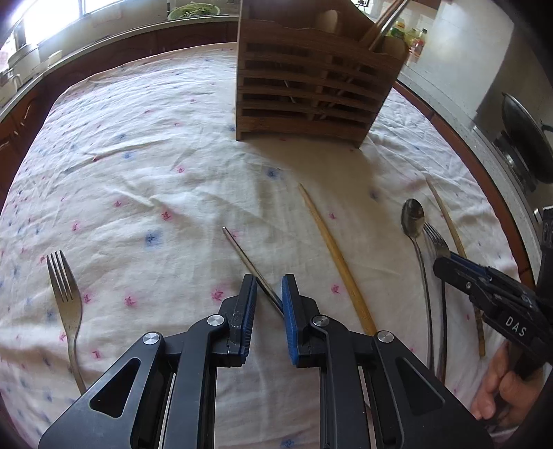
Range to the slatted wooden utensil holder near [311, 86]?
5.9 in
Hey, which is nearer the camera, the spot at pixel [153, 171] or the thin metal chopstick near [242, 252]?
the thin metal chopstick near [242, 252]
Tell me if the spot at pixel [172, 241] is nearer to the camera than 7 in.
yes
Report the depth value at the spot at pixel [430, 179].
8.4 in
In this picture, how far from the camera is the spot at pixel [124, 261]?
4.7 in
